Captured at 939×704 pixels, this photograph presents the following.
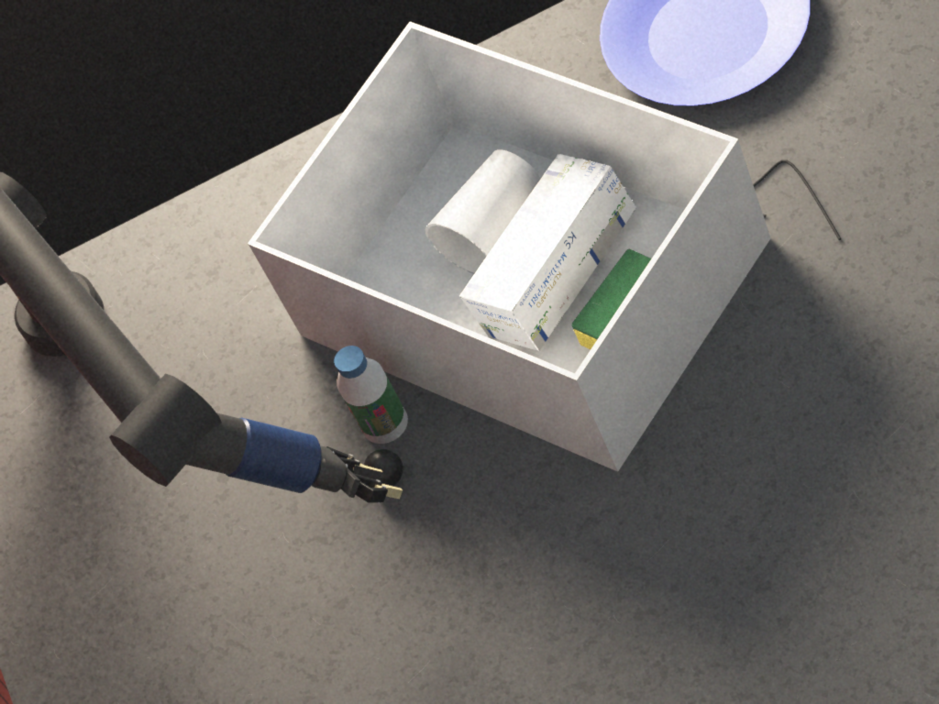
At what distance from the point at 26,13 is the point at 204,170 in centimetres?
39.4

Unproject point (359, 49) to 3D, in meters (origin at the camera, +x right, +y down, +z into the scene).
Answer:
(-0.138, -0.376, 3.803)

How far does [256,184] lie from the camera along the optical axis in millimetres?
3313

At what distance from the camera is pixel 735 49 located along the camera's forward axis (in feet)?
10.598

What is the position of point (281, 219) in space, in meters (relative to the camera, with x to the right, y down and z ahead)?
(-0.190, -0.133, 3.072)

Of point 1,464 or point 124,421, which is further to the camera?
point 1,464

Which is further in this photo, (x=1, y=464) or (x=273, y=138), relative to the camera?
(x=273, y=138)

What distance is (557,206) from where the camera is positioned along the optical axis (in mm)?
3086

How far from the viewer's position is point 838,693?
2794mm

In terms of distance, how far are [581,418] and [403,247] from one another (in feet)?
1.233

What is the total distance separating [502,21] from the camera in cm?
386.2

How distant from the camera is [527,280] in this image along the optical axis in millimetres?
3039

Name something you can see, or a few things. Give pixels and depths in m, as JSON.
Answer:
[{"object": "bottle", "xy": [370, 396], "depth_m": 3.013}, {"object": "cup", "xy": [482, 210], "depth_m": 3.109}]

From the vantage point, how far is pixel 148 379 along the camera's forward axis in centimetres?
279.6

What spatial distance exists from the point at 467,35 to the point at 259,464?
117.7 centimetres

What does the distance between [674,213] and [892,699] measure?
23.99 inches

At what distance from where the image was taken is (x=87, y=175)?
3.786 metres

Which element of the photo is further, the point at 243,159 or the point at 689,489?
the point at 243,159
